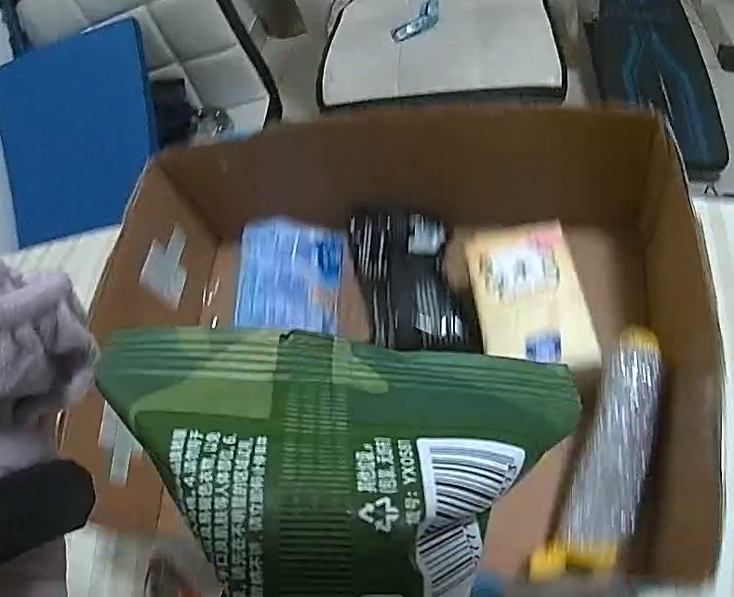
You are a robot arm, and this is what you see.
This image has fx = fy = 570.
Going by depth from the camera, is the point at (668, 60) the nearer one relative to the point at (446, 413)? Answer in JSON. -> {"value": false}
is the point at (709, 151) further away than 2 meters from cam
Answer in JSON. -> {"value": false}
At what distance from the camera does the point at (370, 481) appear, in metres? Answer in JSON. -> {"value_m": 0.064}
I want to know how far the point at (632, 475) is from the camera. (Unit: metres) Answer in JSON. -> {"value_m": 0.229}
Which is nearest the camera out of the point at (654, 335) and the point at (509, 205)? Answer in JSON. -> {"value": "point at (654, 335)"}
